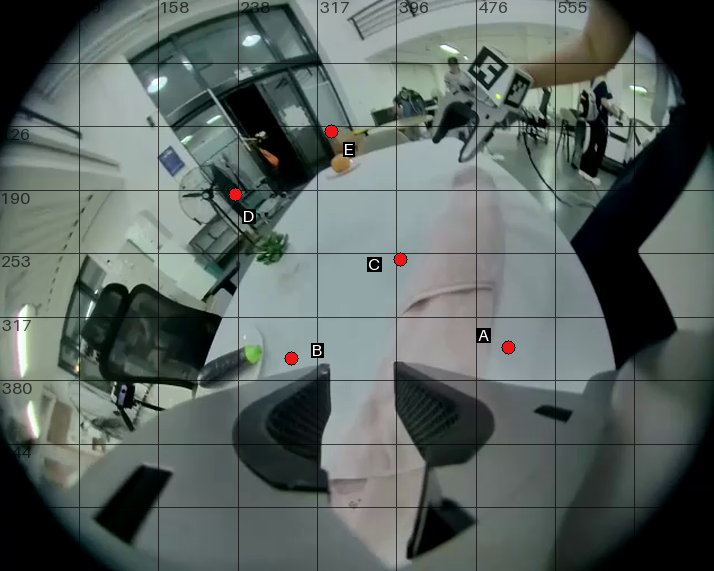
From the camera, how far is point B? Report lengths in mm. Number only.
220

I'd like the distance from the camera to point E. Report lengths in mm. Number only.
3115

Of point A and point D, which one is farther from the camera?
point D

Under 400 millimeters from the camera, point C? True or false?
True.

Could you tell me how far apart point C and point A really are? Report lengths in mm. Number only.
179

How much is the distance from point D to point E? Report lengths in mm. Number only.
2630

